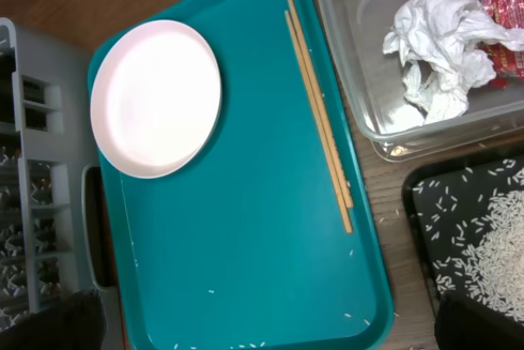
As seen by the hand camera, should the hand move up or down to line up on the red wrapper at 512,13?
Up.
how far is the black tray at 427,225 away from the gripper tips
Roughly 263 mm.
Does the end effector need a leftward or rightward shift to align with the red wrapper at 512,13?
Right.
Need depth of the red wrapper at 512,13 from the camera.
Roughly 273 mm.
